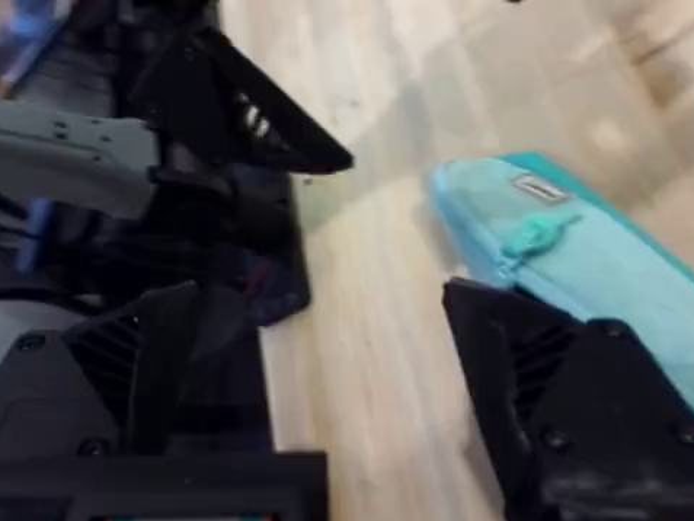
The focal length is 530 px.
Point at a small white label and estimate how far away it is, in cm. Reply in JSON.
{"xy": [527, 182], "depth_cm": 31.7}
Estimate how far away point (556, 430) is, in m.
0.115
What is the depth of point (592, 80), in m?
0.347
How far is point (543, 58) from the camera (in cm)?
37.4
